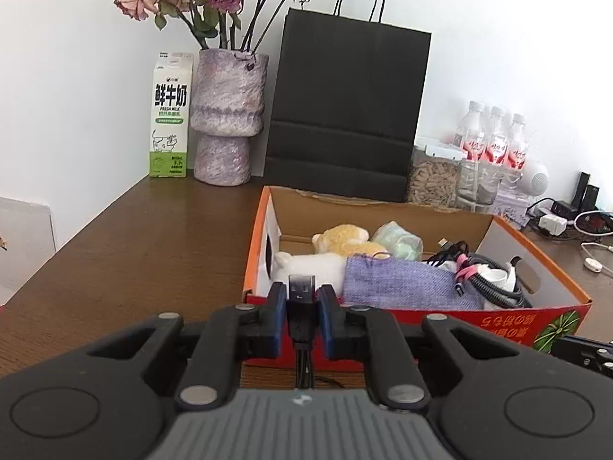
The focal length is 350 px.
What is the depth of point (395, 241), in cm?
38.1
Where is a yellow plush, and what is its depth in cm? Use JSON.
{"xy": [346, 241], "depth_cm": 36.2}
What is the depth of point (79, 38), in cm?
62.4
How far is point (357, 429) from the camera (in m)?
0.05
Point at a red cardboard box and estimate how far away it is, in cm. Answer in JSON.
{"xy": [288, 215], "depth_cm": 45.5}
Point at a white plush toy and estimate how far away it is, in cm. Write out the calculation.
Pixel: (328, 267)
Edge pixels: (272, 261), (343, 275)
Apparent size = sqrt((343 - 272)**2 + (275 - 261)**2) = 72 px
True size ~ 6.7 cm
Distance from the camera = focal length * true size / apparent size = 350 * 6.7 / 72 = 32.6 cm
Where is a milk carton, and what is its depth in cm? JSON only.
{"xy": [173, 72], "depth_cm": 57.6}
